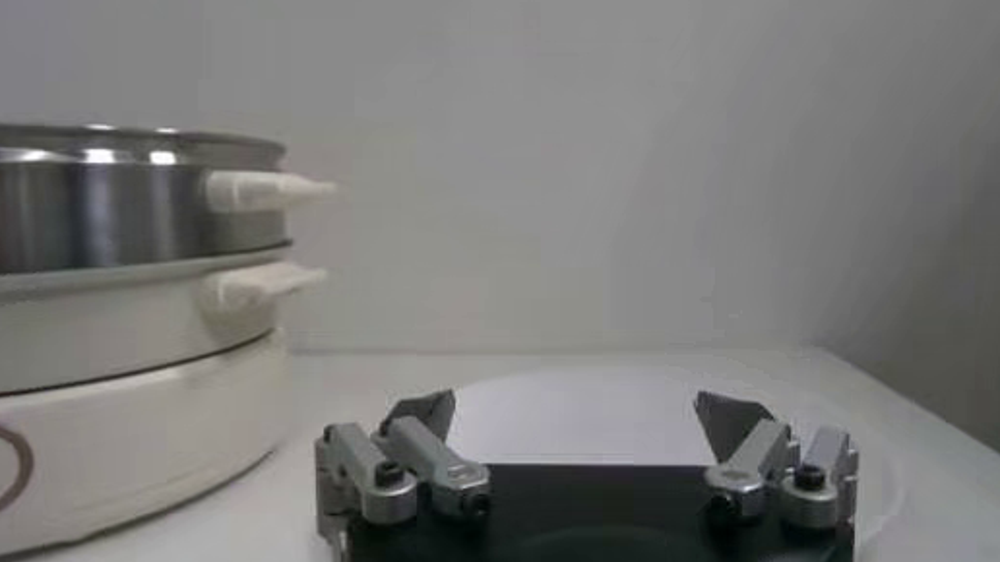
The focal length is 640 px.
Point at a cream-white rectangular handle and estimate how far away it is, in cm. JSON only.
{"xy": [237, 289], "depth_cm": 36.9}
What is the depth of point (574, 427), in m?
0.482
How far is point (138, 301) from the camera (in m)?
0.344
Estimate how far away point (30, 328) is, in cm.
31.4
